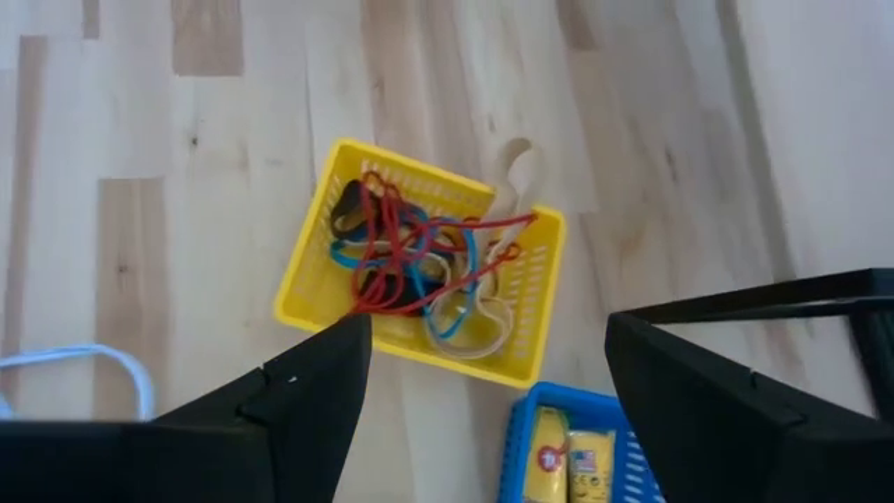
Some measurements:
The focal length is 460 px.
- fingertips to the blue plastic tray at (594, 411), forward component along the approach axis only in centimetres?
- The blue plastic tray: 13.7 centimeters.
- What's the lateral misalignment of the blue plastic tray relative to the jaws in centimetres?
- 8.2 centimeters to the right, roughly.
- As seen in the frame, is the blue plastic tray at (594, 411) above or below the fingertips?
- The blue plastic tray at (594, 411) appears below the fingertips in the frame.
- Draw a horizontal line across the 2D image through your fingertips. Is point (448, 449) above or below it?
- In the 2D image, point (448, 449) is below the fingertips.
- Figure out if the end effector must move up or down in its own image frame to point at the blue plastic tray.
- The answer is down.
